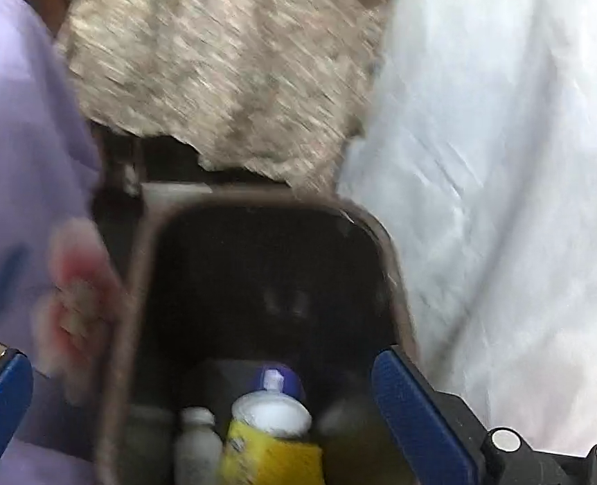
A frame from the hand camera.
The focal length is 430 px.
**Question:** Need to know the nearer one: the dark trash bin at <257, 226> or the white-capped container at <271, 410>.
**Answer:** dark trash bin

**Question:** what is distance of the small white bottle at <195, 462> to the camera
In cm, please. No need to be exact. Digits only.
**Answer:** 43

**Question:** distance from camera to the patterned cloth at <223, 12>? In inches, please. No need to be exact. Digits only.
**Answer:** 25

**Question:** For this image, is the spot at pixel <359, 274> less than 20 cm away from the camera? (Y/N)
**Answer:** N.

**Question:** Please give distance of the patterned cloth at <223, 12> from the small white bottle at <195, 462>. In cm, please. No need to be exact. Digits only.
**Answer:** 66

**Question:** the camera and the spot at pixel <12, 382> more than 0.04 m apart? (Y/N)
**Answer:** Y.

